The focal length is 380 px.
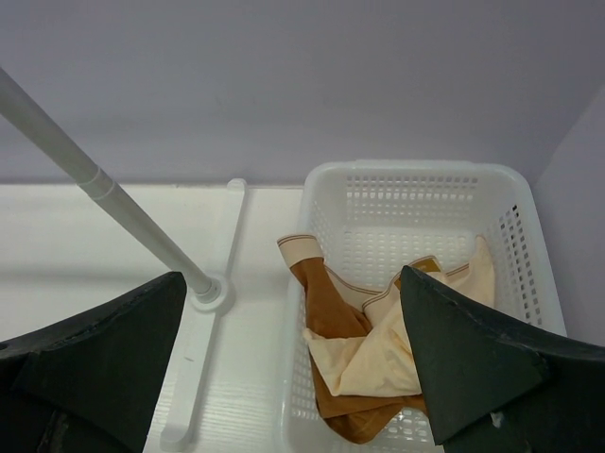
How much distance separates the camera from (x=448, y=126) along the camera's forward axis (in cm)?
44.8

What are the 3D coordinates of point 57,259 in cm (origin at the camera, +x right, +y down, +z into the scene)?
(-38.3, 4.6, 57.2)

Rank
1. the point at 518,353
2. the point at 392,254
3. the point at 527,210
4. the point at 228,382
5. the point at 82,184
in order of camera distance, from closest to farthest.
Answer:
the point at 518,353 < the point at 82,184 < the point at 527,210 < the point at 228,382 < the point at 392,254

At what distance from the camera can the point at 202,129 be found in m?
0.51

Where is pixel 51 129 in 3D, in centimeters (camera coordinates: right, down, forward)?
(-16.6, -6.5, 24.3)

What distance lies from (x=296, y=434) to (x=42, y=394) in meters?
0.32

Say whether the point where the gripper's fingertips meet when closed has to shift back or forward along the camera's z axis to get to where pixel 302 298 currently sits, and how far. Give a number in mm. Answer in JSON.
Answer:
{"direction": "forward", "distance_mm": 245}

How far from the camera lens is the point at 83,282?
54.6cm

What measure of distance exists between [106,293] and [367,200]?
15.45 inches

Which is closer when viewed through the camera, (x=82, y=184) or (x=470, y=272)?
(x=82, y=184)

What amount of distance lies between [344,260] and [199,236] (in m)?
0.22

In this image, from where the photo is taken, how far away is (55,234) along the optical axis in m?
0.60

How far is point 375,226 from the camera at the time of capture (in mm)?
533

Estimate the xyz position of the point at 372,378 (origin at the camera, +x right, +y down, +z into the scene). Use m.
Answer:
(0.068, 0.149, 0.370)

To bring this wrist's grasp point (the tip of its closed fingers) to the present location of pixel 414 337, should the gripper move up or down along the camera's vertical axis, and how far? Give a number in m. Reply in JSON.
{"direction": "down", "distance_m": 0.019}

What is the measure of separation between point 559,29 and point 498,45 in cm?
4.9

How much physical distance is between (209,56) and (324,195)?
0.678 feet

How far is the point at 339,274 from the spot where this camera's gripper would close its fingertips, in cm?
36.0

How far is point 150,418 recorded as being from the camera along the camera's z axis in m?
0.12

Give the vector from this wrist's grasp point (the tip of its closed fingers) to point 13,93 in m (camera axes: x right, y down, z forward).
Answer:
(-0.166, -0.099, 0.069)

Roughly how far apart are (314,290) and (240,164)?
10.25 inches

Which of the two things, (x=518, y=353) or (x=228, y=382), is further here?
(x=228, y=382)

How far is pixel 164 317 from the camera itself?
0.415ft

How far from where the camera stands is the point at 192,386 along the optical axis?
44.0cm

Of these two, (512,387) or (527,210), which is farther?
(527,210)

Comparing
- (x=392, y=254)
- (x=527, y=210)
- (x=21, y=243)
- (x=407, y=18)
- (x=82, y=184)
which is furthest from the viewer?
(x=21, y=243)

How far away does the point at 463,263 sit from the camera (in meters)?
0.49
